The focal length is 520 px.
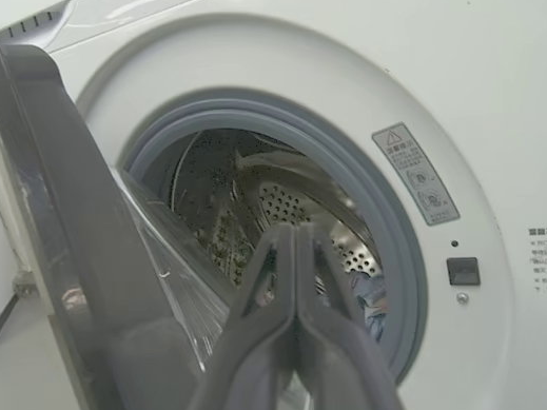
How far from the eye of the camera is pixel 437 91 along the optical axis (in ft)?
1.090

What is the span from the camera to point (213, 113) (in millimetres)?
444

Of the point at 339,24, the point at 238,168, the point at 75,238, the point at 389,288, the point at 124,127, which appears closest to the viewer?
the point at 75,238

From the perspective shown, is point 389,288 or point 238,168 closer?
point 389,288

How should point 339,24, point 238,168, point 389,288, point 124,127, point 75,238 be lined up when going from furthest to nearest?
point 238,168 → point 124,127 → point 389,288 → point 339,24 → point 75,238

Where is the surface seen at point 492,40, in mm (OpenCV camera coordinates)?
(131, -99, 305)

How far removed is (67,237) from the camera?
0.619 ft

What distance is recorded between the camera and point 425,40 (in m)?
0.325

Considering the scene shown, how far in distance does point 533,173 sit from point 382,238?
4.83 inches

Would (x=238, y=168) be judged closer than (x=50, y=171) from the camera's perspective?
No

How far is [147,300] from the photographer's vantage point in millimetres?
191

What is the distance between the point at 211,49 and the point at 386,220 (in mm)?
200

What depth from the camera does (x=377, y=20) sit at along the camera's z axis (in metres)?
0.334

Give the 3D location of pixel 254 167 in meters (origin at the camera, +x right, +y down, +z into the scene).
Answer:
(-0.036, -0.066, 0.891)

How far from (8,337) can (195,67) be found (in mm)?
1688

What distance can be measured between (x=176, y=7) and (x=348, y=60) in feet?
0.486

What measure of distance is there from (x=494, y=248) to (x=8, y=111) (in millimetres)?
313

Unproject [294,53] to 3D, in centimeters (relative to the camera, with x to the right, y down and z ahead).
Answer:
(1.5, -11.6, 39.1)

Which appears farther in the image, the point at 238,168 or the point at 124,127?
the point at 238,168

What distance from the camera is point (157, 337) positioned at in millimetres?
185

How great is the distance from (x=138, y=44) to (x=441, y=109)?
27.3cm

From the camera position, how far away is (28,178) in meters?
0.194

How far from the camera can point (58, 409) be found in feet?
4.110
